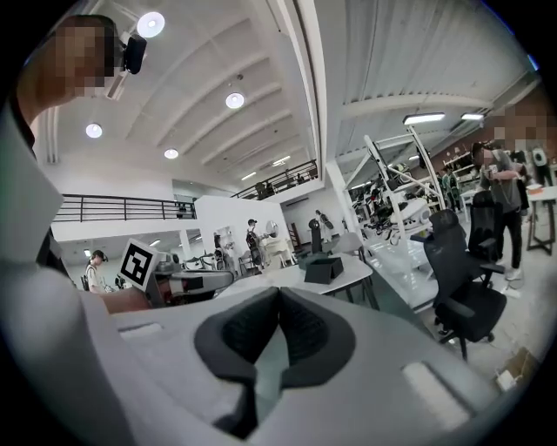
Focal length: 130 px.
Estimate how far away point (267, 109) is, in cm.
499.9
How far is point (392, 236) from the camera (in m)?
1.083
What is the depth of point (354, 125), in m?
2.134
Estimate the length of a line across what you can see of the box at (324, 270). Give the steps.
Physical span ≈ 25.5 cm
Edge pixels: (305, 270), (343, 270)
Apparent span = 343 - 305 = 38 px
